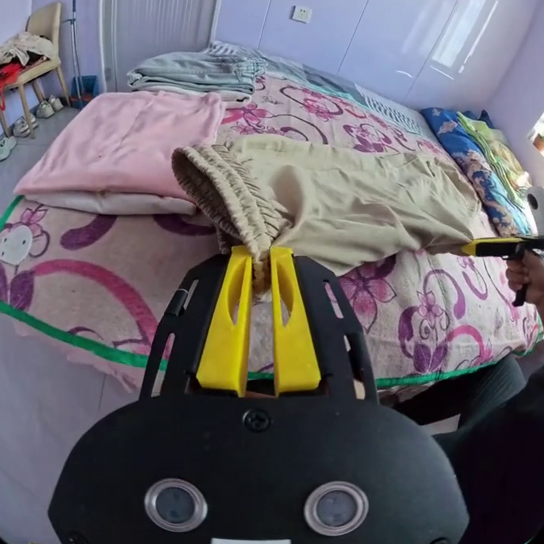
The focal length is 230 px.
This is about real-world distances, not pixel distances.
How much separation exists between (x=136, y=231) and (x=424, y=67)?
1868 mm

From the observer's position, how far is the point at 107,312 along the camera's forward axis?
0.209m

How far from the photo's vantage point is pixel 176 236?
0.263 meters

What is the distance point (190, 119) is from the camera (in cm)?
33.3

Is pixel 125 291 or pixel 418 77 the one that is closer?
pixel 125 291

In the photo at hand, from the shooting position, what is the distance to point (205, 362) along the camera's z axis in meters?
0.069

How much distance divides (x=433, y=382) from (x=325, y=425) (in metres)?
0.421

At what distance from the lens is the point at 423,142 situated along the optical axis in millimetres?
850

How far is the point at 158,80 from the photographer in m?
0.379

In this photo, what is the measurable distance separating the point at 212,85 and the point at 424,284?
0.663m

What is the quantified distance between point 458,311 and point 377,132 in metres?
0.660

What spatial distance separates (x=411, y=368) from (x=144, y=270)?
41.6cm

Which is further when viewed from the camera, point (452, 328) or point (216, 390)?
point (452, 328)

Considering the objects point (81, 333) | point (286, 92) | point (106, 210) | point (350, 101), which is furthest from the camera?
point (350, 101)

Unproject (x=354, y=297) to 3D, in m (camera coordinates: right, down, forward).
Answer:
(0.116, 0.037, 0.307)

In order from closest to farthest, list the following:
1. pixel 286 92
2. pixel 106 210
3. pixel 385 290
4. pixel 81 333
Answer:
pixel 81 333 → pixel 106 210 → pixel 385 290 → pixel 286 92

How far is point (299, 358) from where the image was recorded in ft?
0.233

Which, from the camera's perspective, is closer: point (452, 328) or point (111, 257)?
point (111, 257)

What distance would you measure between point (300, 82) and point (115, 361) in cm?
113.2

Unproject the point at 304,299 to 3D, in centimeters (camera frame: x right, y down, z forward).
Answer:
(1.3, 1.1, 9.0)

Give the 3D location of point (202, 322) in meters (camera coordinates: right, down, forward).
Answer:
(-0.025, 0.019, 0.080)

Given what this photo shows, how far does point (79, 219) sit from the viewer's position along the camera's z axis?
229 mm

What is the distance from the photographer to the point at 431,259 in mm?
412
